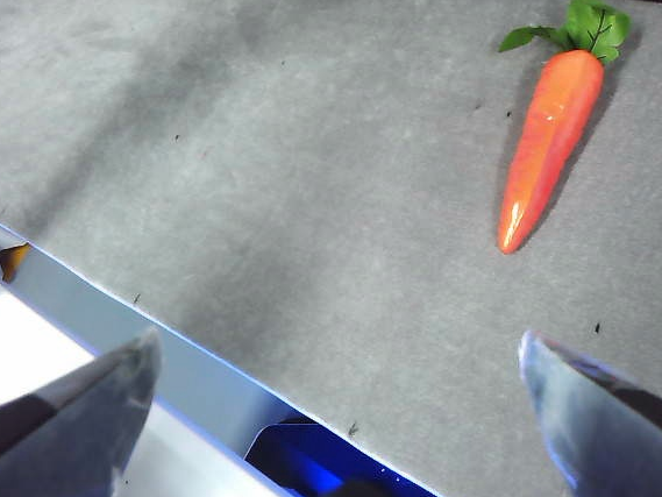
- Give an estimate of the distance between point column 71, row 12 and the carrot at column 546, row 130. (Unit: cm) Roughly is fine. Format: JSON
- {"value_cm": 60}
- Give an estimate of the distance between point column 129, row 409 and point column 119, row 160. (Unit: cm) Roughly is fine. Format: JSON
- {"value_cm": 45}
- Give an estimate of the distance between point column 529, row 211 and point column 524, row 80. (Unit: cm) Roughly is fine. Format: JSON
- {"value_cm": 12}
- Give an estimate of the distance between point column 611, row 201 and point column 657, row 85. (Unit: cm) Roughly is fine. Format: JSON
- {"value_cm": 9}
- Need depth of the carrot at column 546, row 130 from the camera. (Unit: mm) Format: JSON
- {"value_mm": 333}
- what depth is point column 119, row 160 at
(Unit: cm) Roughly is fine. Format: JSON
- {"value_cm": 52}
